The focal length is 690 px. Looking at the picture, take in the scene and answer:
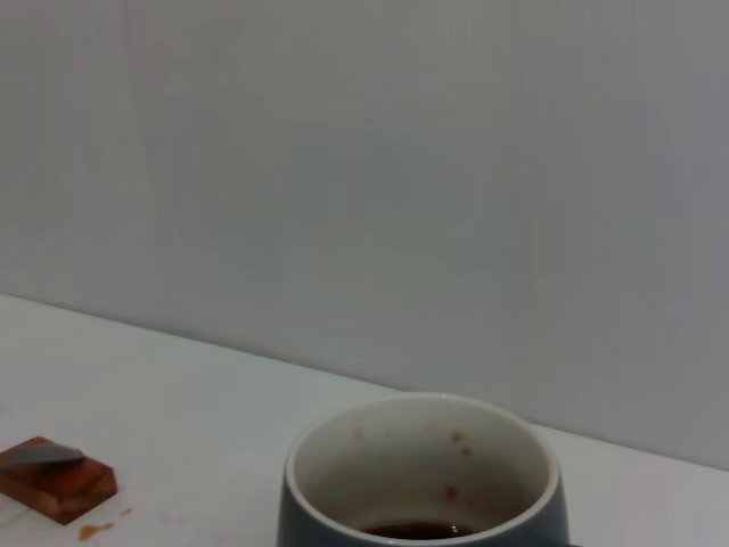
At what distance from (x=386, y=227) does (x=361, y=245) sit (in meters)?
0.023

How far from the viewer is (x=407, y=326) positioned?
1.421 ft

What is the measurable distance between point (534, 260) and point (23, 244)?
1.445 ft

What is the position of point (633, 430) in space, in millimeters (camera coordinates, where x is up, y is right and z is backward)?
(-87, 146, -388)

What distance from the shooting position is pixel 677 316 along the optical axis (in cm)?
35.0

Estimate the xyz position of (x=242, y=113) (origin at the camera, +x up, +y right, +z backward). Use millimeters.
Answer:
(102, -82, -437)

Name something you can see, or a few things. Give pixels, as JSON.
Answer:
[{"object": "spoon bowl", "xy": [42, 457]}]

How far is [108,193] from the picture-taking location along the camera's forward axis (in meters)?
0.522

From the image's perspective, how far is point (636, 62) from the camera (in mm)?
316

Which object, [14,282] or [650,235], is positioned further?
[14,282]

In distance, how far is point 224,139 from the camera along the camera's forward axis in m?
0.451

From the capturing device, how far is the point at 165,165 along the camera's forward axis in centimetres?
48.5

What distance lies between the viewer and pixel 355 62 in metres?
0.382

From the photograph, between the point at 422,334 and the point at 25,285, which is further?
the point at 25,285

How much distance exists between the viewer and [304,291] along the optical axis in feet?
1.514

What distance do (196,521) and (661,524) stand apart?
232 mm

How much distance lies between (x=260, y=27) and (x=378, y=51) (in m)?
0.081

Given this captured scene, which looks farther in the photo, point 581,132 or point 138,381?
point 138,381
